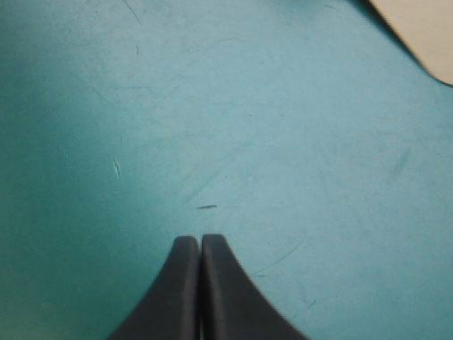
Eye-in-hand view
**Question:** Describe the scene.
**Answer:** The camera looks at a mostly bare, worn teal surface. Dark gripper fingers come in from the bottom edge, and part of a flat tan object shows in the top right corner.

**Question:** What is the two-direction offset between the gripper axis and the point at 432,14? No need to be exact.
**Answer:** Right by 0.13 meters, up by 0.06 meters

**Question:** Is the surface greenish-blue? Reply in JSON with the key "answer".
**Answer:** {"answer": "yes"}

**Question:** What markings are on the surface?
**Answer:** It has scattered dark scratches and scuff marks.

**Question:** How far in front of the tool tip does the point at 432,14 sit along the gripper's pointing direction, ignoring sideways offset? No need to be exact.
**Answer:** 0.16 meters

